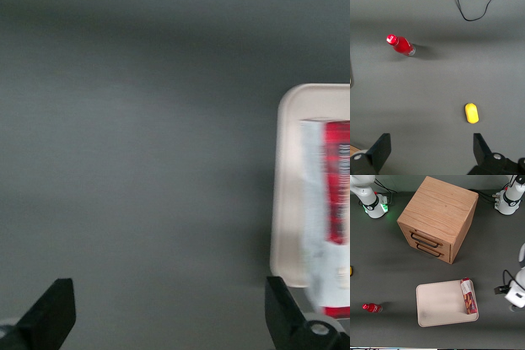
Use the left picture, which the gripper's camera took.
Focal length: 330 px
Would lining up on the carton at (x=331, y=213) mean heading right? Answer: yep
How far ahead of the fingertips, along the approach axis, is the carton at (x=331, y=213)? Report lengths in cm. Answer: approximately 16.2 centimeters
